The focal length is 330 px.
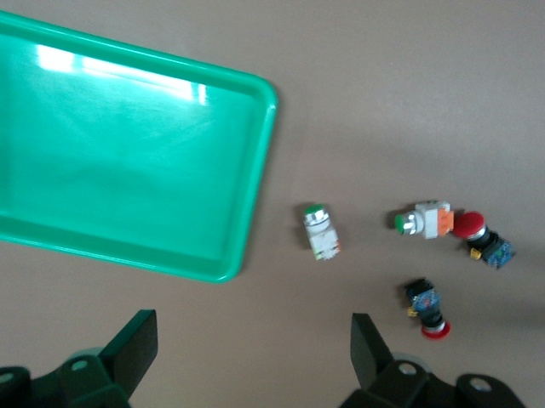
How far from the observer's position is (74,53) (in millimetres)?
353

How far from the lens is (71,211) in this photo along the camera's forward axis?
408 millimetres

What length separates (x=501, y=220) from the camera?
17.04 inches

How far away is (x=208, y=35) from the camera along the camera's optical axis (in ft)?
1.159

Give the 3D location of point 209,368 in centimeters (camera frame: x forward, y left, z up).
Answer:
(48.9, 9.9, -24.0)

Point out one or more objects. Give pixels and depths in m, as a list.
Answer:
- green tray [129,161]: 0.391 m

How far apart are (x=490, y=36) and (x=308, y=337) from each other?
440mm

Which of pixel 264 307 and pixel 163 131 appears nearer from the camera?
pixel 163 131

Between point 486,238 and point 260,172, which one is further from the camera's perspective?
point 486,238

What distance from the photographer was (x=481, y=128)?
39.4 cm

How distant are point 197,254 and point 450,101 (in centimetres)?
36.1

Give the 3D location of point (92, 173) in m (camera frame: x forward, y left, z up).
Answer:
(0.395, 0.220, 0.041)

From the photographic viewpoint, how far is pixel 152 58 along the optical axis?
13.33 inches

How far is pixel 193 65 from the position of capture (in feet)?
1.121

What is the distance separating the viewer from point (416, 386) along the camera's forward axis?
9.6 cm

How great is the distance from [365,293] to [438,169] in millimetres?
192

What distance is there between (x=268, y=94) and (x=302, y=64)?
0.056 meters

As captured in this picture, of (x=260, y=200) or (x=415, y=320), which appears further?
(x=415, y=320)
